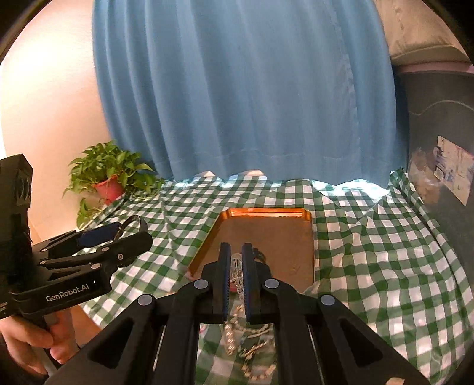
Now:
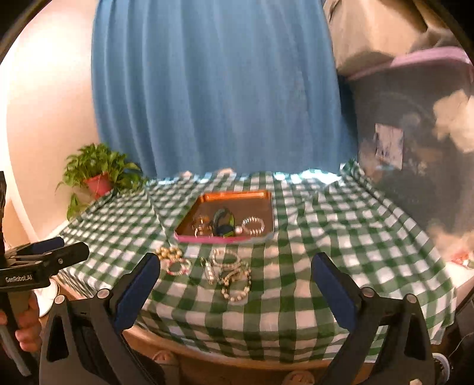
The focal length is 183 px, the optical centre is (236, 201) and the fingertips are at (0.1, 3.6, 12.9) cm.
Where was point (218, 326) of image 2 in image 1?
out of view
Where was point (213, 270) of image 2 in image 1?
[234, 336]
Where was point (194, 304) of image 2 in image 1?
[209, 376]
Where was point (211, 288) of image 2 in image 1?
[230, 359]
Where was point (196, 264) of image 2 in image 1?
[213, 322]
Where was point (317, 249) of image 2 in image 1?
[363, 313]
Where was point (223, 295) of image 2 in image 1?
[244, 373]
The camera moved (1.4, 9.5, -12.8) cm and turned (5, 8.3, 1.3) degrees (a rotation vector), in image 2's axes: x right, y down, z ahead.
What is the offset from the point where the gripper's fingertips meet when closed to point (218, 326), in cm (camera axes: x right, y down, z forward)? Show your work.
In image 1: out of view, so can't triangulate
Depth ≈ 22.5 cm
Right of the camera ≈ -2.6 cm
Down from the camera ≈ 18.7 cm
From the fingertips = (right, down, depth) − fingertips = (-2.6, 18.7, 22.5) − (0.1, 3.6, 12.9) = (-2.7, 15.1, 9.6) cm
Between the fingers? no
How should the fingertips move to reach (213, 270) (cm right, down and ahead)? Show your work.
In image 1: (234, 336)
Lens distortion: too large to triangulate
Depth ≈ 33.7 cm
Right of the camera ≈ -4.5 cm
Down from the camera ≈ 13.6 cm
From the fingertips = (right, down, depth) − fingertips = (-4.5, 13.6, 33.7) − (0.1, 3.6, 12.9) = (-4.6, 10.0, 20.8) cm
Between the fingers? no
